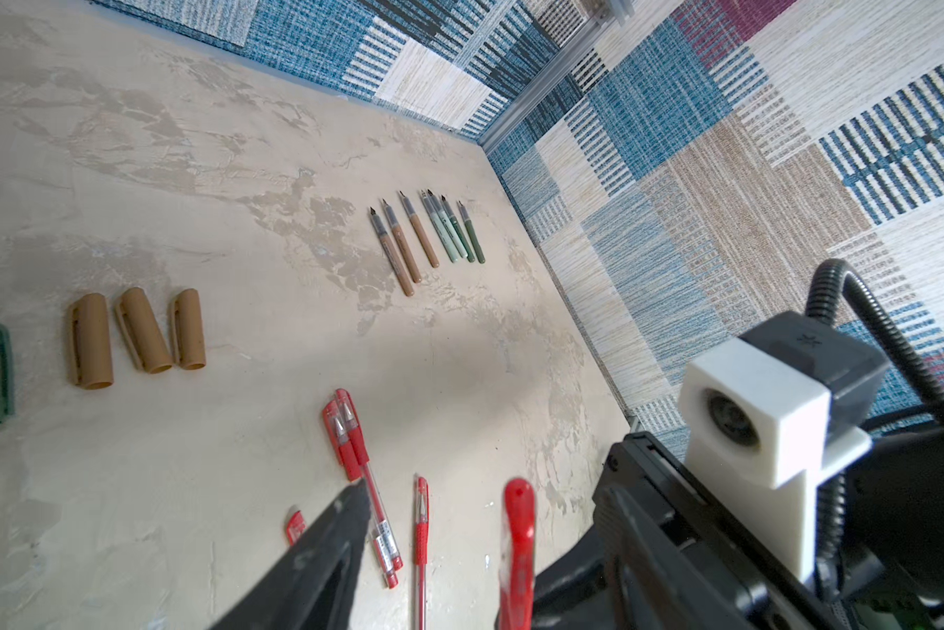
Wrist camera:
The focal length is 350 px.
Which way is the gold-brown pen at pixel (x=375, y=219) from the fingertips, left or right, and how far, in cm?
13.6 centimetres left.
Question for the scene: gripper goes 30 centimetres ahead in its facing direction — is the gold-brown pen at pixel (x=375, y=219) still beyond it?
Yes.
